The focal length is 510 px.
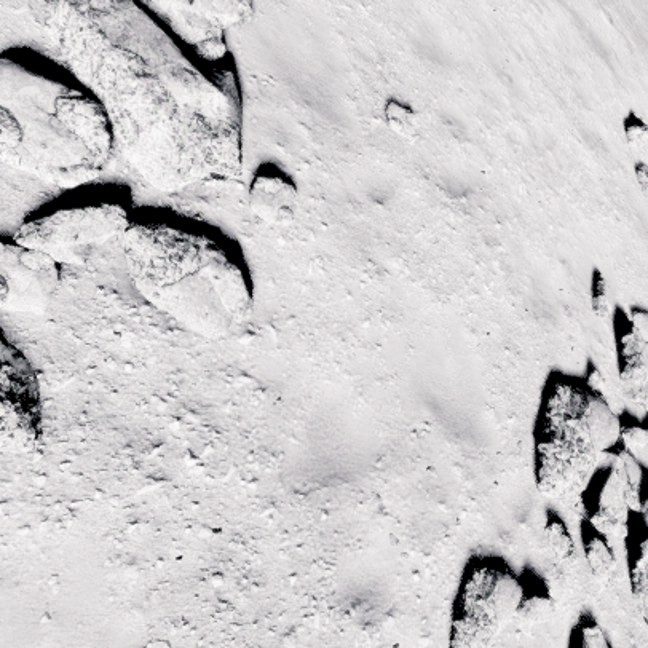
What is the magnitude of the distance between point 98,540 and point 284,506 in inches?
54.6

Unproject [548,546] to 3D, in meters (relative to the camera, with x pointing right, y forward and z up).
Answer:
(2.76, 6.04, -2.71)

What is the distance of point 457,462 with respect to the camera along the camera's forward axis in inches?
221

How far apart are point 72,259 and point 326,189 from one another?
2.65m

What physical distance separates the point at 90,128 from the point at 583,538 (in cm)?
713

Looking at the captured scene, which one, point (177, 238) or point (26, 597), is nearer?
point (26, 597)

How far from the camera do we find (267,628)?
13.8 ft

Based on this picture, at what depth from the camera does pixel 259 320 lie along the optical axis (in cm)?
483

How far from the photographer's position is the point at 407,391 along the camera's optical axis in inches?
217

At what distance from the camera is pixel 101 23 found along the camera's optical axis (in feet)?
14.0

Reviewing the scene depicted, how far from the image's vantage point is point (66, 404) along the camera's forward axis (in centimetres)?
392

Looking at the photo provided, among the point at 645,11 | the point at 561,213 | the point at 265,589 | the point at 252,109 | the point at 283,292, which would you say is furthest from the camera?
the point at 645,11

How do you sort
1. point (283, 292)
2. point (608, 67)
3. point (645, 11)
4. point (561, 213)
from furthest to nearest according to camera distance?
1. point (645, 11)
2. point (608, 67)
3. point (561, 213)
4. point (283, 292)

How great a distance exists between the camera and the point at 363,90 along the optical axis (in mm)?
6328

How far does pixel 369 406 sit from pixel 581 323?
4.43 meters

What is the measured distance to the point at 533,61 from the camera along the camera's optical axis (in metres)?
8.79

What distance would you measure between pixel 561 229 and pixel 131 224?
660 centimetres

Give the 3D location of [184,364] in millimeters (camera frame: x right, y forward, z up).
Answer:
(-1095, 4396, -318)

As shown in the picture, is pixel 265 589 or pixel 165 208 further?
pixel 165 208

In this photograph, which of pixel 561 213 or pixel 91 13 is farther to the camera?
pixel 561 213

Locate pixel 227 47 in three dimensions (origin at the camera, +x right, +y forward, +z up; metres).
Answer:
(-0.98, 5.42, 2.92)

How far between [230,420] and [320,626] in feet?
6.08

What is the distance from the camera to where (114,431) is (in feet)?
13.2
